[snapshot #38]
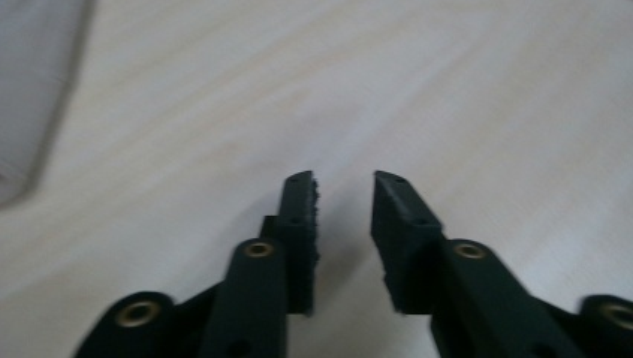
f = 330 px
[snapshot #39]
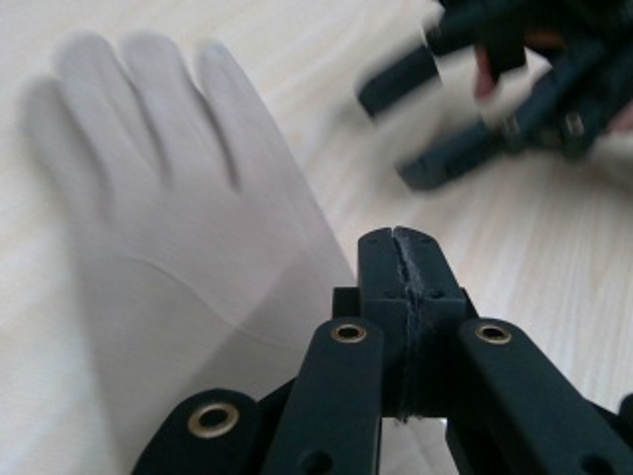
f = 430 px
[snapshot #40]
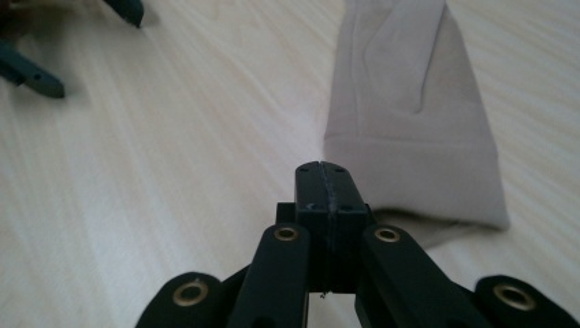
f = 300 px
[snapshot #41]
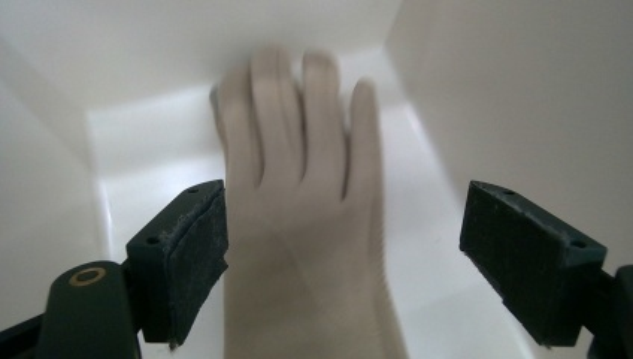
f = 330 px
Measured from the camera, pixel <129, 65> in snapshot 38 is 15.7 cm away.
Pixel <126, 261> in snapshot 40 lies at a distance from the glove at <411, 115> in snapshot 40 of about 17.2 cm.
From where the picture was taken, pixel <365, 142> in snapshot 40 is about 16.9 cm away.
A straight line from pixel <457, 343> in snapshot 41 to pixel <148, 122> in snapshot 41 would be 28.6 cm long.
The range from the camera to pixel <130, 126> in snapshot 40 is 18.5 cm.
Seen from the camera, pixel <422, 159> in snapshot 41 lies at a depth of 26.8 cm.
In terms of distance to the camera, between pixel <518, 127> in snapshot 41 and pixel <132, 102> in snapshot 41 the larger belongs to pixel <132, 102> in snapshot 41.
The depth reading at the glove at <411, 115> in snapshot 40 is 17.7 cm.
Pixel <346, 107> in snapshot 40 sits 18.3 cm from the camera.
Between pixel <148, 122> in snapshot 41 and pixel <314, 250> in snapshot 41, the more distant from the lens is pixel <148, 122> in snapshot 41.
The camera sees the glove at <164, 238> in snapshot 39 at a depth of 18.2 cm.
